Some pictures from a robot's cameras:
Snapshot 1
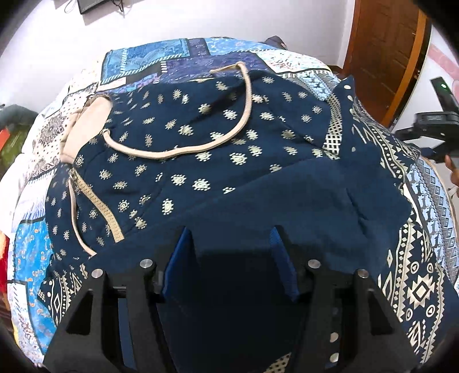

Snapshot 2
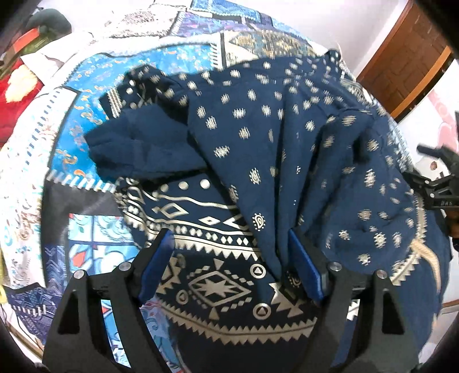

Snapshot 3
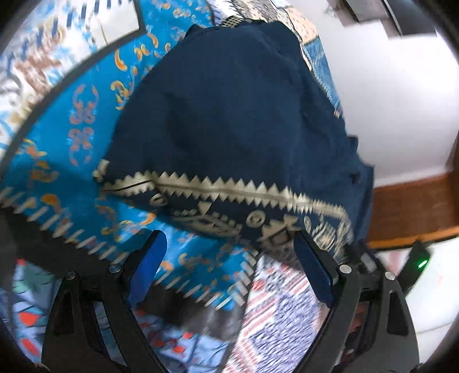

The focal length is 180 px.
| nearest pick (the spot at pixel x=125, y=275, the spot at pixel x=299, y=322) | the spot at pixel x=125, y=275 |
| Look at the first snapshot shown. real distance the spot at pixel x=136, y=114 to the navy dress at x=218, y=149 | 10.7 cm |
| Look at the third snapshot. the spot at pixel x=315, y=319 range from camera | 15.6 cm |
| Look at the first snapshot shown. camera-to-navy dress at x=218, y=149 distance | 13.9 cm |
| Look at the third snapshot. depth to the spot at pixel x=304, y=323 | 14.3 cm |
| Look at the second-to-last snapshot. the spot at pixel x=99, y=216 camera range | 14.3 cm |
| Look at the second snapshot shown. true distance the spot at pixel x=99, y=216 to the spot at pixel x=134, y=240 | 5.0 cm |
